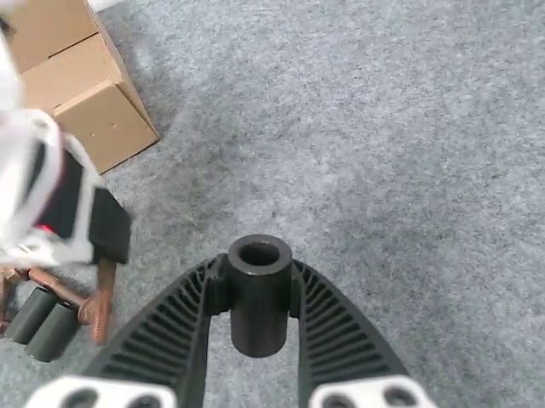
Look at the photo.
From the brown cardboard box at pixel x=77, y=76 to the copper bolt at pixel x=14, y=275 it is 0.212 m.
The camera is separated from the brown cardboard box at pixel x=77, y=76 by 0.383 m.
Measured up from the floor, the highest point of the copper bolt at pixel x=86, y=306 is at 0.016 m.
